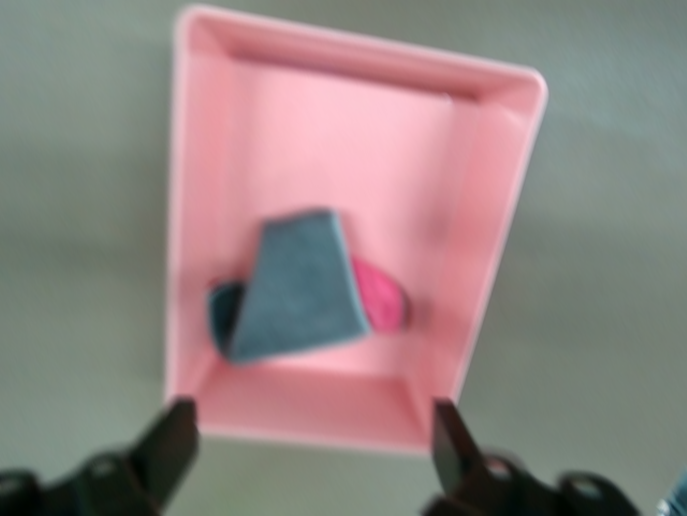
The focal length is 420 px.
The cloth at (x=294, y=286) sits 388 mm from the camera.
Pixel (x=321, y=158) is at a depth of 387 mm.
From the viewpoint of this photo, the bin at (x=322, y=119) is 374 mm away.
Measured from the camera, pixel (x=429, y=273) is 430 mm away.
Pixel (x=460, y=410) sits 484 mm from the camera.
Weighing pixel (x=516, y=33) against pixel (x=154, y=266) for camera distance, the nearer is pixel (x=516, y=33).
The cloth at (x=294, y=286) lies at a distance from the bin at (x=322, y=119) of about 155 mm.
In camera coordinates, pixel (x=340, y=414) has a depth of 398 mm.
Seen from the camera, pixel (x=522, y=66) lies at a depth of 365 mm.
